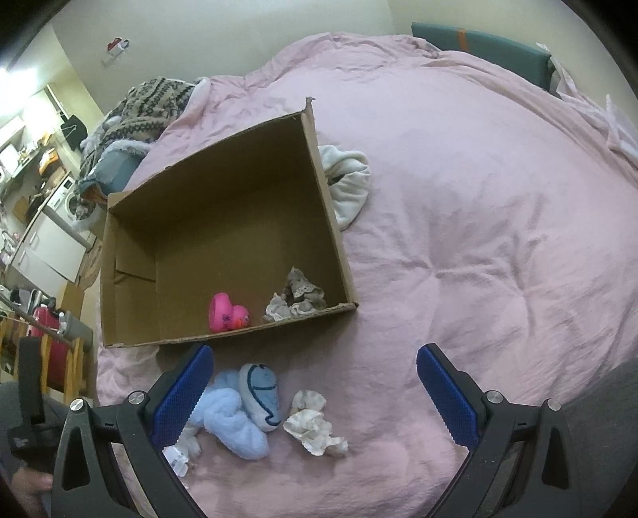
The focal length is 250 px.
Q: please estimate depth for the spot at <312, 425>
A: about 15.6 cm
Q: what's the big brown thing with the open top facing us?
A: it's an open cardboard box.
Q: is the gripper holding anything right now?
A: no, nothing
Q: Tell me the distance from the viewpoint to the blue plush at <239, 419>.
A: about 15.4 cm
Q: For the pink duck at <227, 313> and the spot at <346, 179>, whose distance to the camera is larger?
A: the spot at <346, 179>
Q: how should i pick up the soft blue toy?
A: squeeze it gently around its body and lift slowly, since it's soft and will squish.
